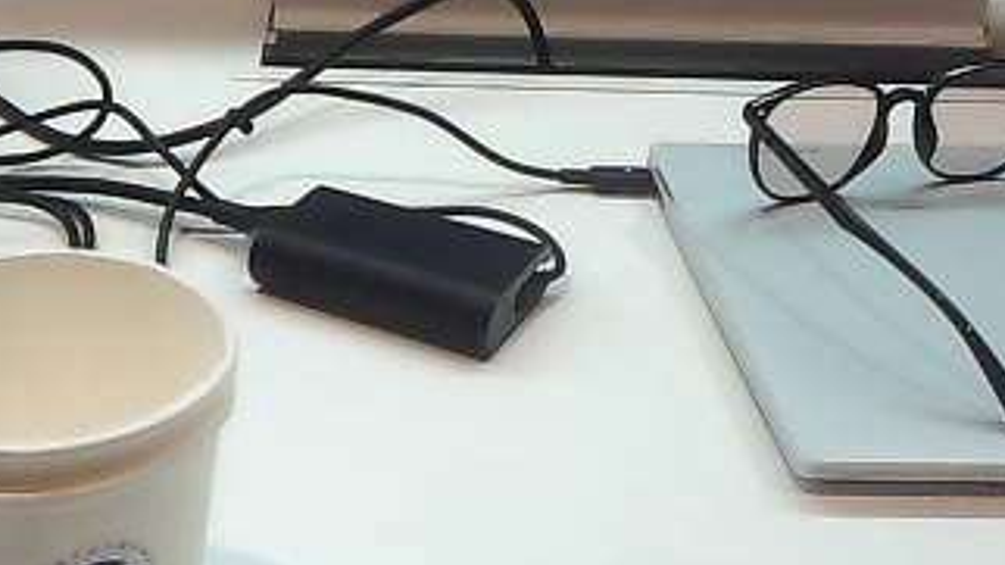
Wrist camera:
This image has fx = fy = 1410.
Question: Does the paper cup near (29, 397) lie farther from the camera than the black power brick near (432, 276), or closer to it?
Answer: Closer

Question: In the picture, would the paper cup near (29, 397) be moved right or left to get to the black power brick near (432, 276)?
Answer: Right

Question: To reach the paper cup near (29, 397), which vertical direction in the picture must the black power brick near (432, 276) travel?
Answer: Down

